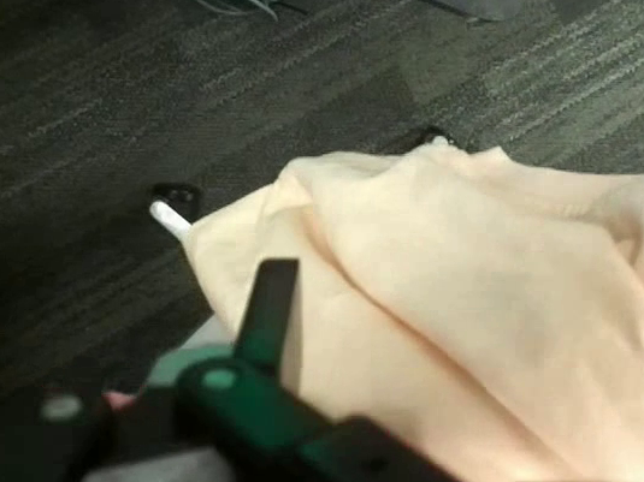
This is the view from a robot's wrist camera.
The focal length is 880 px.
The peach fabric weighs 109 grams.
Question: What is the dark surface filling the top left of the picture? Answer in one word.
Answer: Floor

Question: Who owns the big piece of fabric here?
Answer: Can't tell from the photo.

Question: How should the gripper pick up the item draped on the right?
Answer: Pinch a raised fold of the fabric gently and lift it slowly so it doesn't snag on anything beneath.

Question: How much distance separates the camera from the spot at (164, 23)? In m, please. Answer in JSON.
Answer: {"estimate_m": 1.21}

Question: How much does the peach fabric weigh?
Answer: 109 grams

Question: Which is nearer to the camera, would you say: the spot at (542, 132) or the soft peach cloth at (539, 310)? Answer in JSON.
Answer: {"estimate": "soft peach cloth at (539, 310)"}

